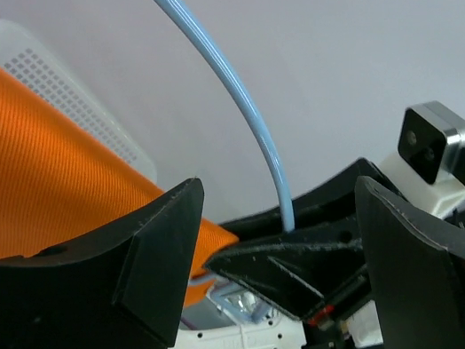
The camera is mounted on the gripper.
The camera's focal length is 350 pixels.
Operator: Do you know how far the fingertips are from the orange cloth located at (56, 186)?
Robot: Estimated at 92 millimeters.
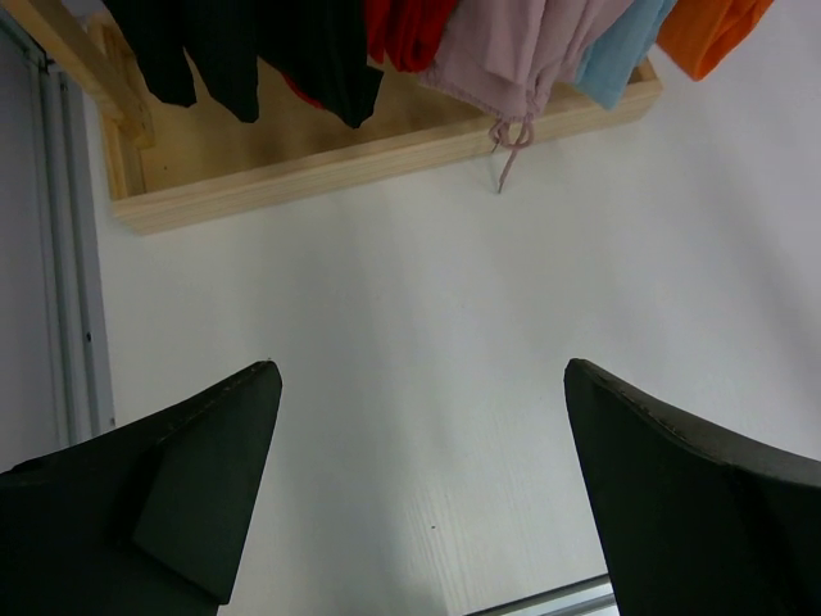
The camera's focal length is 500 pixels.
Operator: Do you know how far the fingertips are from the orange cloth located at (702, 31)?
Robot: Estimated at 380 millimeters.
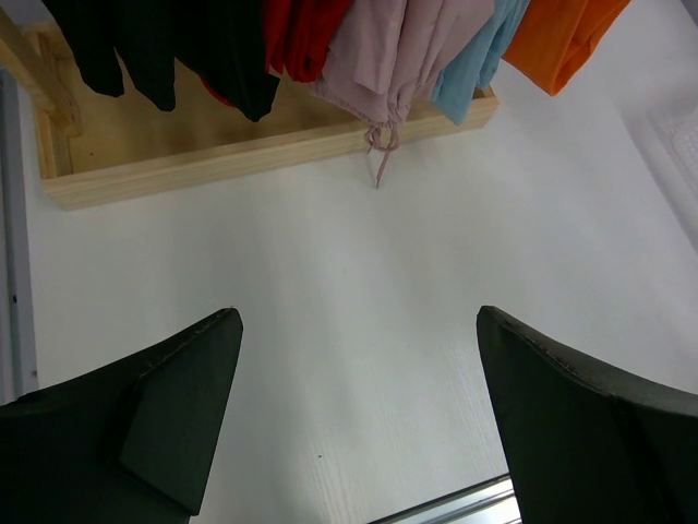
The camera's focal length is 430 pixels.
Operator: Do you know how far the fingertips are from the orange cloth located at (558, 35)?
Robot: Estimated at 359 millimeters.
